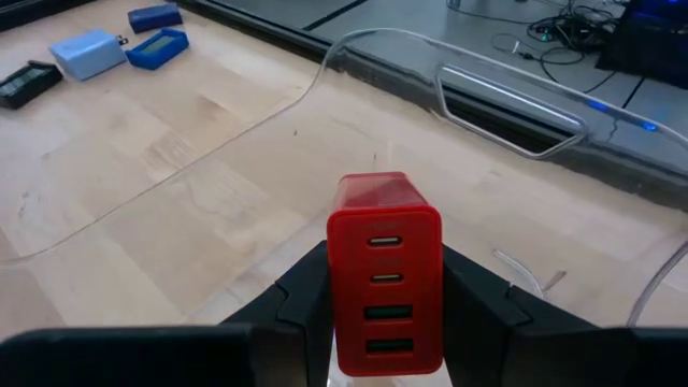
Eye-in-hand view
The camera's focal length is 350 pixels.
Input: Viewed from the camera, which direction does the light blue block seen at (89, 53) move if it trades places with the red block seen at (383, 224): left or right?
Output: Right.
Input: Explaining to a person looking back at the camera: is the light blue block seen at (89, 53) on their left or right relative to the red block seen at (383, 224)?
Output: Right.
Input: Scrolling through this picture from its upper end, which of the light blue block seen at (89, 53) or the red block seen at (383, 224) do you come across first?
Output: The light blue block.
